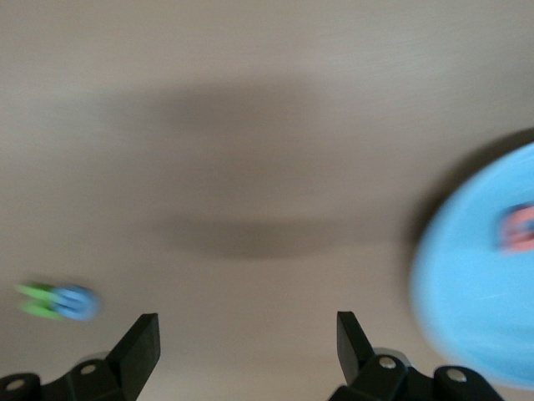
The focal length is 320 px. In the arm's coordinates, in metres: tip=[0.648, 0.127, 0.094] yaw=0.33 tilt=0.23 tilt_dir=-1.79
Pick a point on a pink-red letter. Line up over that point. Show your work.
Pink-red letter: pixel (519, 228)
Going straight down, the gripper lands at: (269, 238)
Gap right in the picture: about 0.178 m
Gap up in the picture: about 0.017 m
Picture right, in the arm's axes = (cos(yaw), sin(yaw)) = (cos(0.33), sin(0.33)) = (0.946, 0.324)
Picture up, in the arm's axes = (-sin(yaw), cos(yaw)) = (-0.324, 0.946)
Move = gap right * picture right + gap up * picture up = 0.178 * (0.946, 0.324) + 0.017 * (-0.324, 0.946) = (0.163, 0.074) m
New position = tip + move = (0.648, 0.127) + (0.163, 0.074) = (0.811, 0.201) m
Distance to move = sqrt(0.163^2 + 0.074^2) = 0.179 m
Lined up before moving (within 0.02 m)? 0.179 >= 0.02, so no
